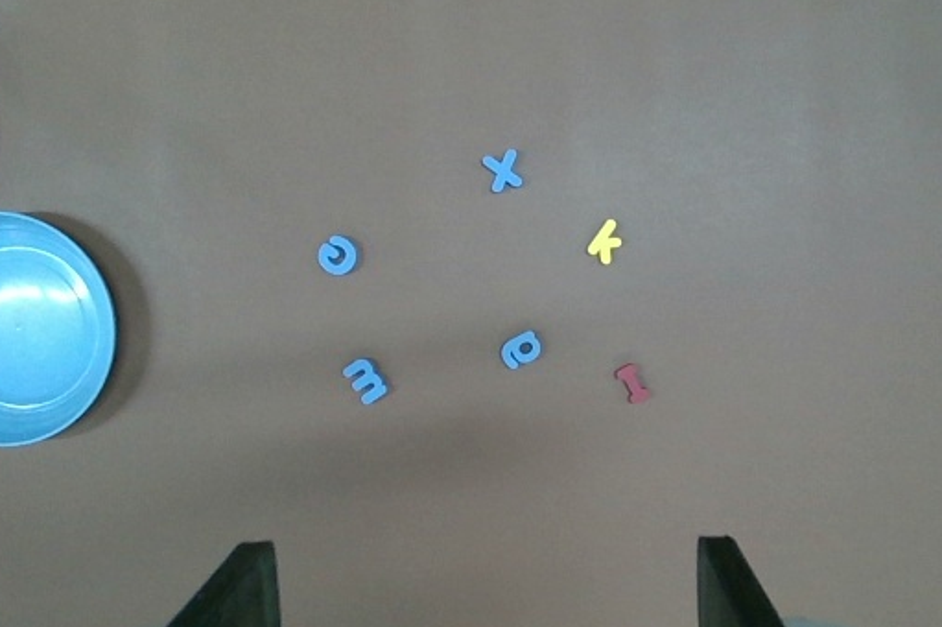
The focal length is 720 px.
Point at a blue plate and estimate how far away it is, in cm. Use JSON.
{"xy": [26, 299], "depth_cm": 60.9}
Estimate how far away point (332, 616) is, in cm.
62.1
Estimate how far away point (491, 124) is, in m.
0.59
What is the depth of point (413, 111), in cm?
59.3
